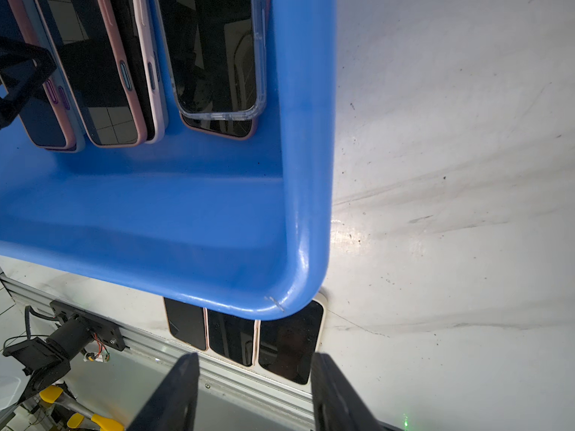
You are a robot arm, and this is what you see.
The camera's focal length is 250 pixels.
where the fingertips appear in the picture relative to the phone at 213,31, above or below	below
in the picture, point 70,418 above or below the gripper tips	below
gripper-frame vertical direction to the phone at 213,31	up
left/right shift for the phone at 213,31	left by 3.0 cm
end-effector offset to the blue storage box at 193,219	left by 5.2 cm, up by 0.1 cm, forward by 12.0 cm
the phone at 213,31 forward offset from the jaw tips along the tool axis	14.1 cm
